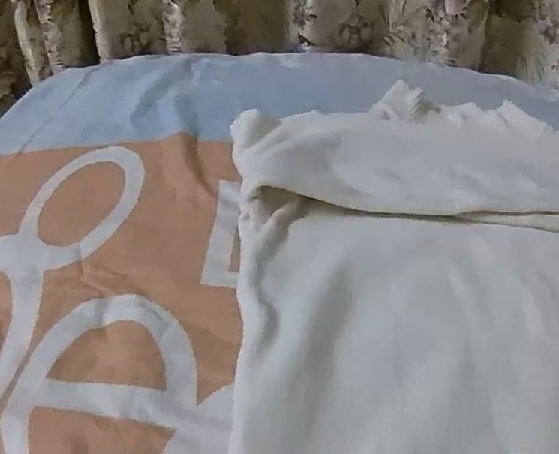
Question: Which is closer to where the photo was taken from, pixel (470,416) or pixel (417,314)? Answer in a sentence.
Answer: Looking at pixel (470,416) and pixel (417,314), what sits nearer the lens is pixel (470,416).

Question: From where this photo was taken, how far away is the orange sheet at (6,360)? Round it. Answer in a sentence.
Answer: Looking through the camera, the orange sheet at (6,360) is about 0.23 m away.

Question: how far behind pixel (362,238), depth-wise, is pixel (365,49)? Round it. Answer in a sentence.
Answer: The camera's distance to pixel (365,49) is greater than its distance to pixel (362,238) by 0.50 m.

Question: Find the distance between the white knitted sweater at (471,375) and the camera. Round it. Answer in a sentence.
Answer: The z-distance from the camera to the white knitted sweater at (471,375) is 0.21 m.

